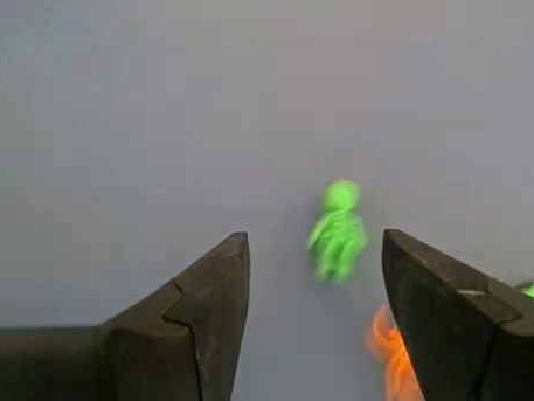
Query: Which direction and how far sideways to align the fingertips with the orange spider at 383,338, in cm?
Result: right: 2.8cm
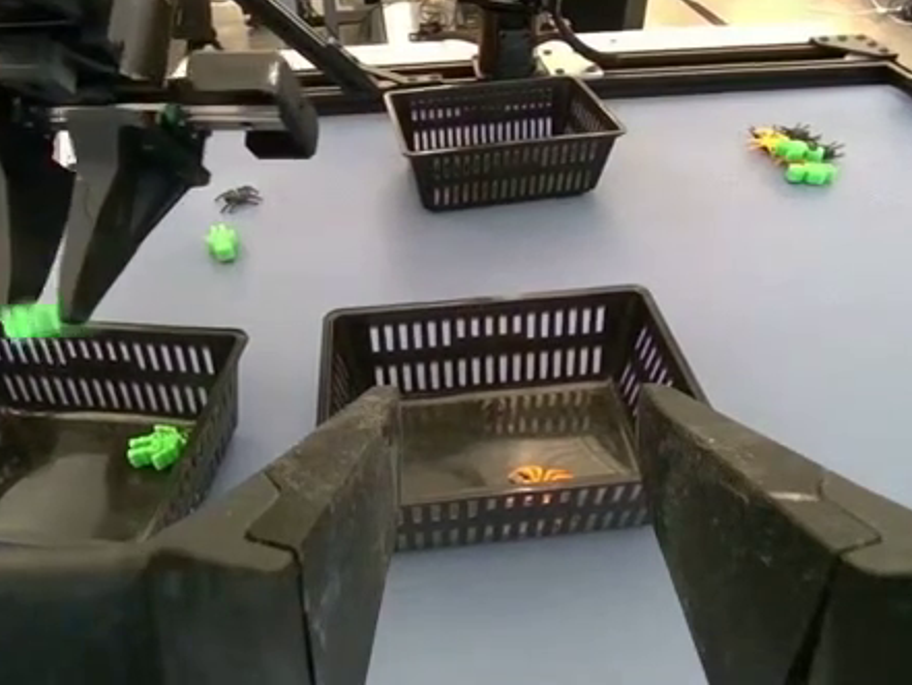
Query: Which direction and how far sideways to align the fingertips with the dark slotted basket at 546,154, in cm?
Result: right: 5.1cm
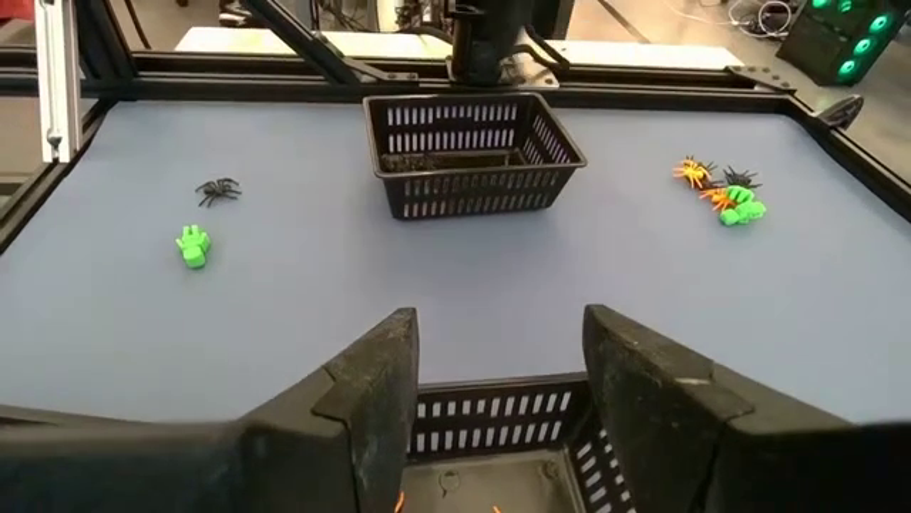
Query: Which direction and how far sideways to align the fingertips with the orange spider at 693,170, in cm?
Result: right: 21.1cm
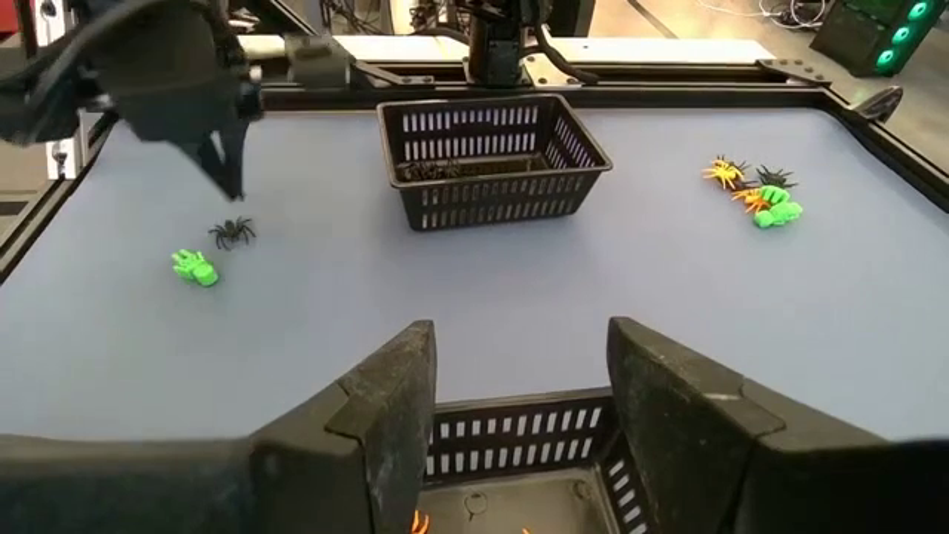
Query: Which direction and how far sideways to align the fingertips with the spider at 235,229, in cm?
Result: left: 18.4cm
